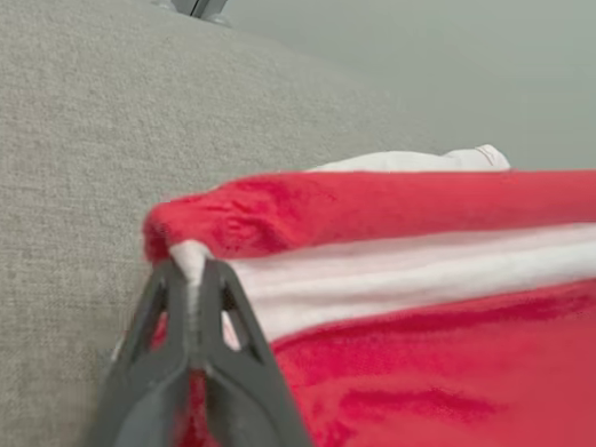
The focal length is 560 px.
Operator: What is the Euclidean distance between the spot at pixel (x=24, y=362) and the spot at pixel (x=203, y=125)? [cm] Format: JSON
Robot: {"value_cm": 13}
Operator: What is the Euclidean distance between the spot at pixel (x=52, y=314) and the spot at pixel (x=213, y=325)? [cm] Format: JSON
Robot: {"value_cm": 8}
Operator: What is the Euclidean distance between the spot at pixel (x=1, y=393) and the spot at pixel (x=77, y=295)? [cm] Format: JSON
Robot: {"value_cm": 3}
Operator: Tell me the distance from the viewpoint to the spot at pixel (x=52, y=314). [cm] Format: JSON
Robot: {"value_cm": 14}
